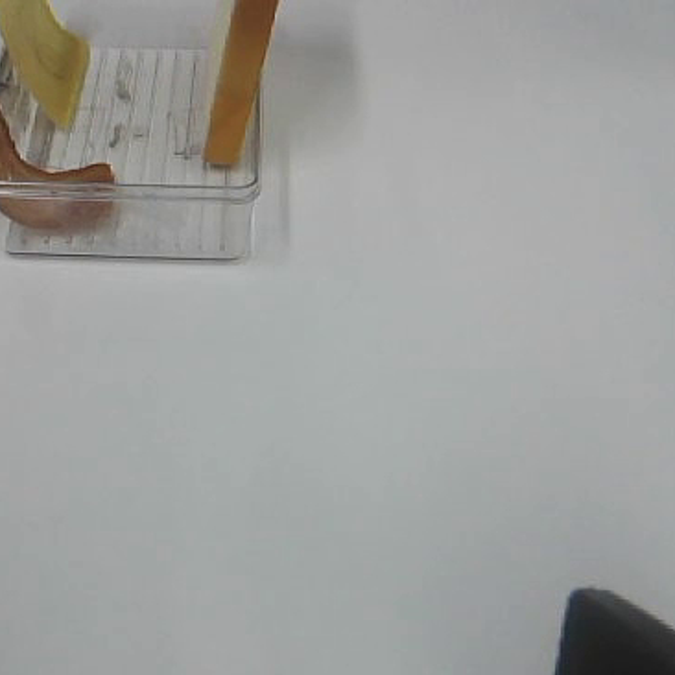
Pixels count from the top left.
How far apart are the fingertips and the yellow cheese slice @ 50,56 in centimeters? No need to be exact. Just the number. 45
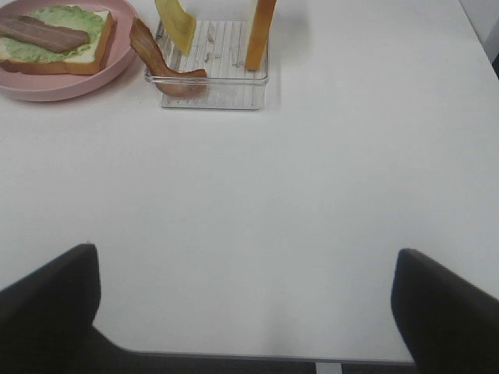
How far apart are the fingertips and the plate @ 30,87 in centimeters? No need to be exact. Just the number. 45
